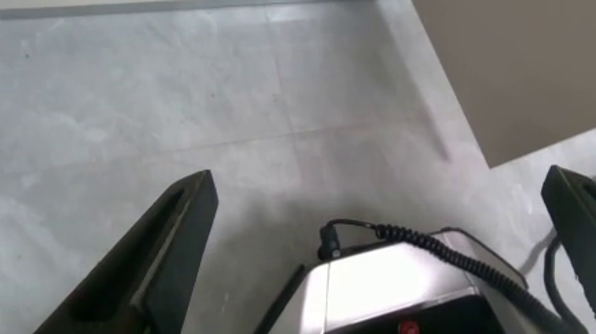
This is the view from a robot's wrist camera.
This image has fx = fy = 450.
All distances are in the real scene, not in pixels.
dist point x=350, y=199 to point x=159, y=45	45 cm
depth reading for point x=244, y=204	81 cm
distance from camera to point x=313, y=29	92 cm
